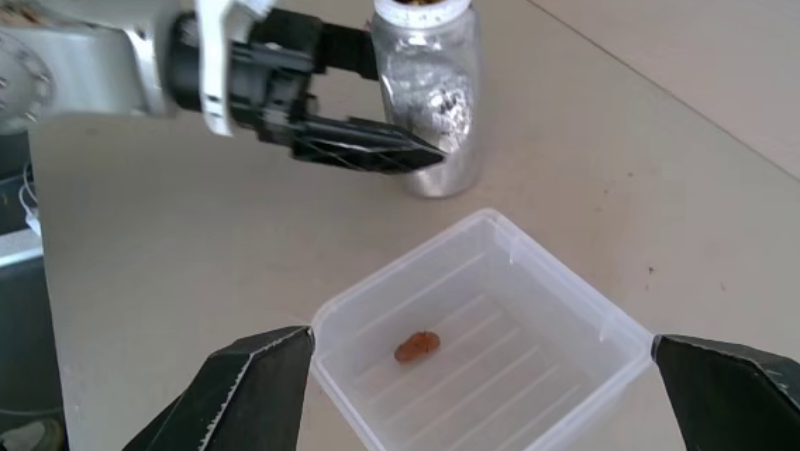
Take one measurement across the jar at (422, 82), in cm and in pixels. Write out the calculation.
Physical span: about 5.1 cm
Edges: (380, 82), (479, 82)
Apparent span = 479 - 380 = 99 px
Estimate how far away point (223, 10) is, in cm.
23.6
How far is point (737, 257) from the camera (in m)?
0.296
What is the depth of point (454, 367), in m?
0.269
